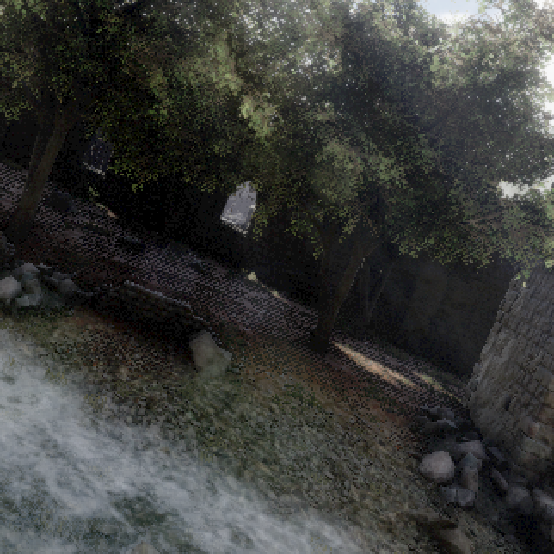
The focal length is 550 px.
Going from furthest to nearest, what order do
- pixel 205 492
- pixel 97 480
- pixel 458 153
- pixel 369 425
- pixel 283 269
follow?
pixel 283 269
pixel 458 153
pixel 369 425
pixel 205 492
pixel 97 480

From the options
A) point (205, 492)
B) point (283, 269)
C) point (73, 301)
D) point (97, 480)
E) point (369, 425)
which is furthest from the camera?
point (283, 269)

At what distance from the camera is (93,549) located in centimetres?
837

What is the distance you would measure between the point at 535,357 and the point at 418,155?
6532 mm

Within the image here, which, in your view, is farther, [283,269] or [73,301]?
[283,269]

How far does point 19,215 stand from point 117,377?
6.34 metres

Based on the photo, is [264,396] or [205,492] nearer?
[205,492]

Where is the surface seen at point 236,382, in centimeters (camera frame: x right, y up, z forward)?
(-101, -252, 1379)

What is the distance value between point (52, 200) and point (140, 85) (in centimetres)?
938

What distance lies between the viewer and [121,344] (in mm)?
13212

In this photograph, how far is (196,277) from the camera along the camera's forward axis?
67.3ft

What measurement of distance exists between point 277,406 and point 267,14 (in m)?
9.74

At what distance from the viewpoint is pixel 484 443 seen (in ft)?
54.4

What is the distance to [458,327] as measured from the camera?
28.4 metres

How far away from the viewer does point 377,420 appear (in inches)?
595

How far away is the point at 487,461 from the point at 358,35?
11306 mm

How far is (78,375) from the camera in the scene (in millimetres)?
11598

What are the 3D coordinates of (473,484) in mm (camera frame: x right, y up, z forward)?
(4716, -4898, 13970)

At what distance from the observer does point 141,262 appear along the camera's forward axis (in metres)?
18.6

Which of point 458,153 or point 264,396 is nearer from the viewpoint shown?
point 264,396

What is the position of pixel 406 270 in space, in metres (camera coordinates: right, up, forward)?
(6.55, 0.43, 28.20)

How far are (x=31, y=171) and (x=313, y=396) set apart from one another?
1016 cm

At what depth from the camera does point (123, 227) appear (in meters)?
23.8
